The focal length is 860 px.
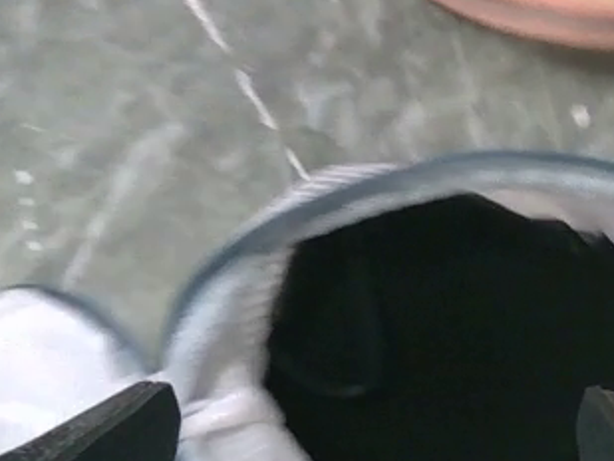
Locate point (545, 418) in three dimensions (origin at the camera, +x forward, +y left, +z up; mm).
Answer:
(268, -77, -61)

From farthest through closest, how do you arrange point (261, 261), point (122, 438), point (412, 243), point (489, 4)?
1. point (489, 4)
2. point (412, 243)
3. point (261, 261)
4. point (122, 438)

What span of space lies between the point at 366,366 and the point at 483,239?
54mm

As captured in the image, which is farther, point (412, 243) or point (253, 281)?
point (412, 243)

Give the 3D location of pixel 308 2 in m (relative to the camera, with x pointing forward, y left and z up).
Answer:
(0.393, -0.002, 0.101)

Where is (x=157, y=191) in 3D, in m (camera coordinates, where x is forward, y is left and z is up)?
(0.371, 0.061, 0.016)

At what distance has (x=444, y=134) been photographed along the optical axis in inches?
14.54

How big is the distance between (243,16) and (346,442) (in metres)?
0.21

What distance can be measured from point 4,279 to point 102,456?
0.869 ft

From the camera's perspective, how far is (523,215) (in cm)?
24.6

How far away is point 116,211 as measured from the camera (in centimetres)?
36.9

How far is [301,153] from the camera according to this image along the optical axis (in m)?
0.37

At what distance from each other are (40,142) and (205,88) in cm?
7.3

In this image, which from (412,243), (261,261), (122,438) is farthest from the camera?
(412,243)

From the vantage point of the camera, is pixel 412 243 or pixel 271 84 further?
pixel 271 84

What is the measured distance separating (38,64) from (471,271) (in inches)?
8.93

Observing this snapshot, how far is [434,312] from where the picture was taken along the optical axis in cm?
26.4

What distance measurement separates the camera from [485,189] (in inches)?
8.97

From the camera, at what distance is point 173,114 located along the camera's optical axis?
38.1 centimetres

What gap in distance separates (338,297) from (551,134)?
155mm

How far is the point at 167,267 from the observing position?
1.182 feet

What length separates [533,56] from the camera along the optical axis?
1.239 feet
